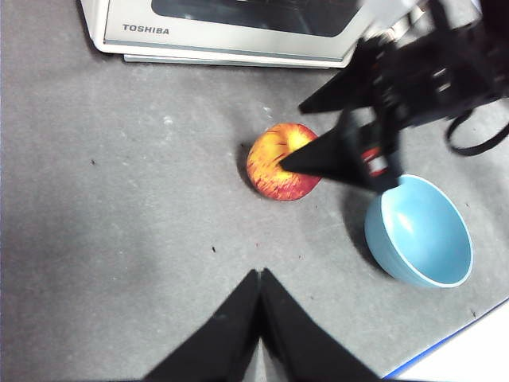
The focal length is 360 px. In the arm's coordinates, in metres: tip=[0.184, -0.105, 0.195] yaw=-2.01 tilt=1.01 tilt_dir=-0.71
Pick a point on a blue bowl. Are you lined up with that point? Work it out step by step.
Blue bowl: at (419, 231)
Where the gripper would land if lowered straight down: (161, 364)
Gap right in the picture ≈ 0.276 m
Gap up in the picture ≈ 0.157 m
Picture right, in the arm's axes = (cos(yaw), sin(yaw)) = (cos(-2.01), sin(-2.01)) = (-0.425, -0.905)
Picture up, in the arm's axes = (-sin(yaw), cos(yaw)) = (0.905, -0.425)
Move = gap right * picture right + gap up * picture up = 0.276 * (-0.425, -0.905) + 0.157 * (0.905, -0.425) = (0.025, -0.317) m
New position = tip + move = (0.184, -0.105) + (0.025, -0.317) = (0.209, -0.422) m
Distance to move = sqrt(0.025^2 + (-0.317)^2) = 0.318 m
Lined up (within 0.02 m)? 0.318 >= 0.02, so no
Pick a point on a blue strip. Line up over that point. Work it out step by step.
Blue strip: at (424, 352)
Where the gripper would land if lowered straight down: (161, 364)
Gap right in the picture ≈ 0.265 m
Gap up in the picture ≈ 0.027 m
Picture right, in the arm's axes = (cos(yaw), sin(yaw)) = (cos(-2.01), sin(-2.01)) = (-0.425, -0.905)
Picture up, in the arm's axes = (-sin(yaw), cos(yaw)) = (0.905, -0.425)
Move = gap right * picture right + gap up * picture up = 0.265 * (-0.425, -0.905) + 0.027 * (0.905, -0.425) = (-0.088, -0.251) m
New position = tip + move = (0.184, -0.105) + (-0.088, -0.251) = (0.096, -0.356) m
Distance to move = sqrt((-0.088)^2 + (-0.251)^2) = 0.266 m
Lined up to begin with (within 0.02 m)? 0.266 >= 0.02, so no
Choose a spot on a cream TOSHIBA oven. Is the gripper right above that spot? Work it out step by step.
Cream TOSHIBA oven: at (231, 33)
Where the gripper would land if lowered straight down: (161, 364)
Gap right in the picture ≈ 0.011 m
Gap up in the picture ≈ 0.297 m
Picture right, in the arm's axes = (cos(yaw), sin(yaw)) = (cos(-2.01), sin(-2.01)) = (-0.425, -0.905)
Picture up, in the arm's axes = (-sin(yaw), cos(yaw)) = (0.905, -0.425)
Move = gap right * picture right + gap up * picture up = 0.011 * (-0.425, -0.905) + 0.297 * (0.905, -0.425) = (0.264, -0.136) m
New position = tip + move = (0.184, -0.105) + (0.264, -0.136) = (0.448, -0.241) m
Distance to move = sqrt(0.264^2 + (-0.136)^2) = 0.297 m
Lined up (within 0.02 m)? 0.297 >= 0.02, so no
